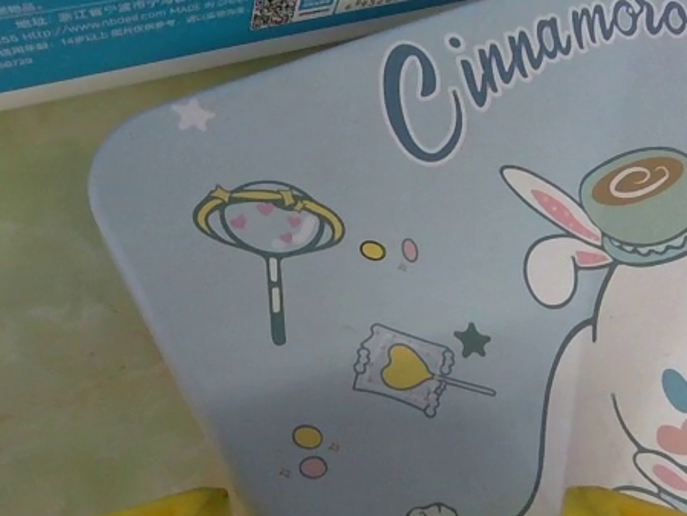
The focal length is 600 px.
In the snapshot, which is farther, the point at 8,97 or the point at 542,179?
the point at 8,97

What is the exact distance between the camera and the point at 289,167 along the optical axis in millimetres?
94

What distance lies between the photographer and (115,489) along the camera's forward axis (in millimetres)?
143

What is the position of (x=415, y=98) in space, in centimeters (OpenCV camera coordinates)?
(1.2, -2.7, 10.4)

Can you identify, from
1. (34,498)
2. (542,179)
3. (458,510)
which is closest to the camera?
(458,510)

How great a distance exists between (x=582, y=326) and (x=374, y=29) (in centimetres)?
12.6

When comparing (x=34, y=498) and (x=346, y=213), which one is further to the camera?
(x=34, y=498)

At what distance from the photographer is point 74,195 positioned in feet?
0.539

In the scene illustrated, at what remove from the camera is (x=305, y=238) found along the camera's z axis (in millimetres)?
91

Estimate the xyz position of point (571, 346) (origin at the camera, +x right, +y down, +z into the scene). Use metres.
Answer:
(0.037, 0.014, 0.095)

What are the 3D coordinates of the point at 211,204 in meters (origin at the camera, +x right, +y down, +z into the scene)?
(-0.019, -0.008, 0.090)

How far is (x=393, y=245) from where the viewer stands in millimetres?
94

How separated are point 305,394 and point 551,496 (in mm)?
41

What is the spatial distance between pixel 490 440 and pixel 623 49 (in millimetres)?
83

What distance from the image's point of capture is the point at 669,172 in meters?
0.111

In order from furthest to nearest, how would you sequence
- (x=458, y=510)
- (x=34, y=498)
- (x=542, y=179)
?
1. (x=34, y=498)
2. (x=542, y=179)
3. (x=458, y=510)

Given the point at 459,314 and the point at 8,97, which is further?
the point at 8,97

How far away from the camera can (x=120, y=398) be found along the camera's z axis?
0.150 metres

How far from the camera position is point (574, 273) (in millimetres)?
100

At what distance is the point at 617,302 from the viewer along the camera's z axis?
10.0 centimetres

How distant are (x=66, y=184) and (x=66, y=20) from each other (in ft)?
0.150

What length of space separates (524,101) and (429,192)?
0.091ft

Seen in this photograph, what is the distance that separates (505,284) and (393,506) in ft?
0.127
